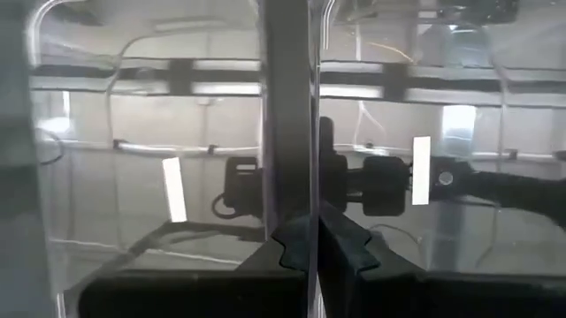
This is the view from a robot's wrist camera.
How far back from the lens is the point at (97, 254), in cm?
18.4
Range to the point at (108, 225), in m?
0.182
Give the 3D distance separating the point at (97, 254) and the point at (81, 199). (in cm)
3.8
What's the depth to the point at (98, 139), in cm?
17.8
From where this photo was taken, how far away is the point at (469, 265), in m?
0.167
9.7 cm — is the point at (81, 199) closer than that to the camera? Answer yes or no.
No.
